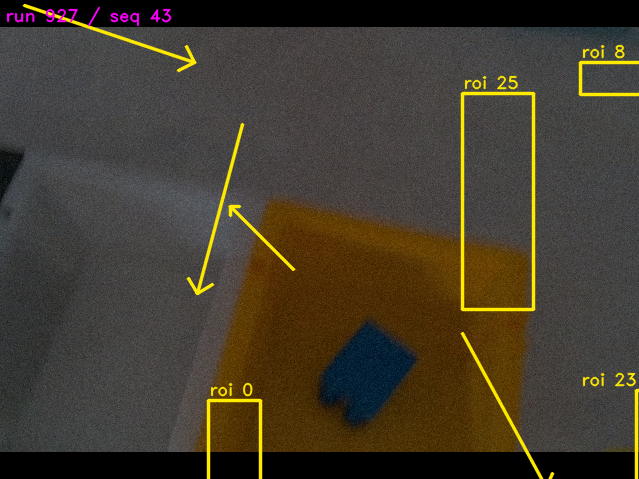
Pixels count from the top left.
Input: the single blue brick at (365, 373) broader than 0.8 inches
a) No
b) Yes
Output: b
